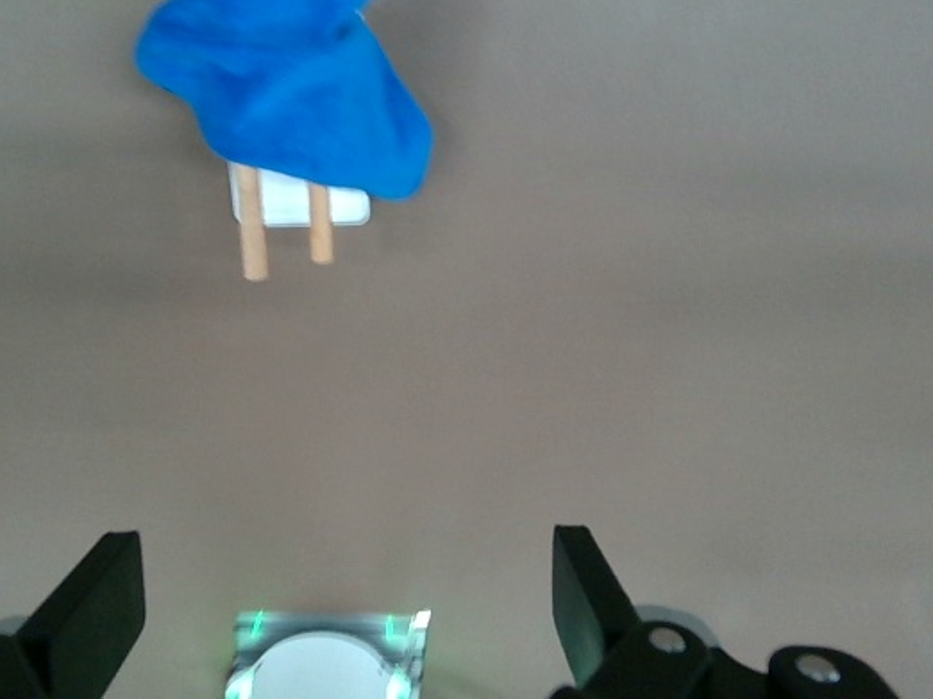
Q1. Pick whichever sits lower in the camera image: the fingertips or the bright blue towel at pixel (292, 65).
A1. The fingertips.

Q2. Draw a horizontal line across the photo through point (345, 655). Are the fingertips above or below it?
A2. Above.

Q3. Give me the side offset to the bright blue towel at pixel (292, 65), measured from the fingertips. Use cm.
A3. 4.8 cm to the left.

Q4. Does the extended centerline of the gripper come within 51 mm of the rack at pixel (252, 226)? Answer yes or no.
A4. No.

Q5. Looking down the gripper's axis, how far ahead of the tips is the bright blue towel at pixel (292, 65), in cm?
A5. ~24.2 cm.

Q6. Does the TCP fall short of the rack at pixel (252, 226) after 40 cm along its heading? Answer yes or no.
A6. No.

